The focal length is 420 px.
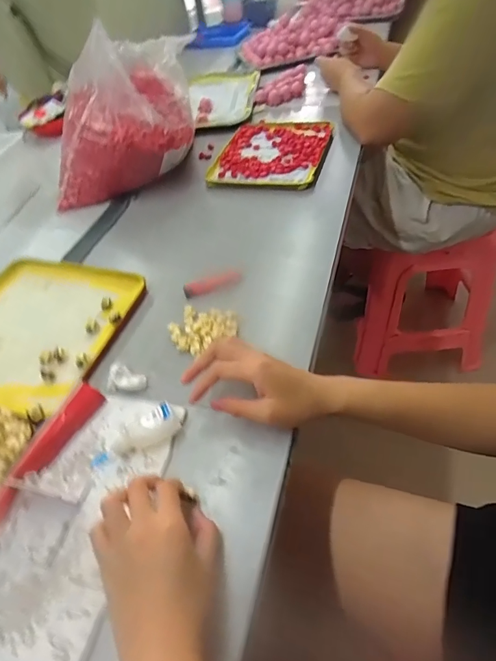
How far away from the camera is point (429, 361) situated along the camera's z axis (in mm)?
1238

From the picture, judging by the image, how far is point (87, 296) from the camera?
58.2cm

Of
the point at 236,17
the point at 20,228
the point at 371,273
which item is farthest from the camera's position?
the point at 236,17

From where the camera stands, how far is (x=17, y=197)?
740 millimetres

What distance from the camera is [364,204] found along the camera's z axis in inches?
36.09

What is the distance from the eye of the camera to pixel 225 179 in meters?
0.759

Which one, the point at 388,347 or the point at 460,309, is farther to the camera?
the point at 460,309

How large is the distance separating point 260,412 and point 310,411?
48mm

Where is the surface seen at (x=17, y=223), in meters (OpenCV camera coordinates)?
(-0.410, -0.190, 0.750)

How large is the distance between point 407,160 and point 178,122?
52.3cm

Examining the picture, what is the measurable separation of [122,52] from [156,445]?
61.0 cm

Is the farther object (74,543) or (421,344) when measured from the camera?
(421,344)

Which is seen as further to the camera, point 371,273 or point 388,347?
point 388,347

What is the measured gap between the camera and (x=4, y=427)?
1.450 feet

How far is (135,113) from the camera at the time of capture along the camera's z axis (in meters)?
0.655

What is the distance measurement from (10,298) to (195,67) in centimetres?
108.1

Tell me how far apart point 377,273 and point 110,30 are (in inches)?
61.29

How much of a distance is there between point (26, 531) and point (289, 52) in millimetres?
1203

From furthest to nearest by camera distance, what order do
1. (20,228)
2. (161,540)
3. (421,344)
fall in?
(421,344)
(20,228)
(161,540)

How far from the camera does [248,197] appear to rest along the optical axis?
2.437 feet

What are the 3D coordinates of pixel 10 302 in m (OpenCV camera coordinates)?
(-0.329, -0.038, 0.582)

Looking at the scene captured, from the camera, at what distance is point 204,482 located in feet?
1.299

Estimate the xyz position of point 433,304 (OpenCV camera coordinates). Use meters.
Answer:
(0.638, -0.088, 1.449)
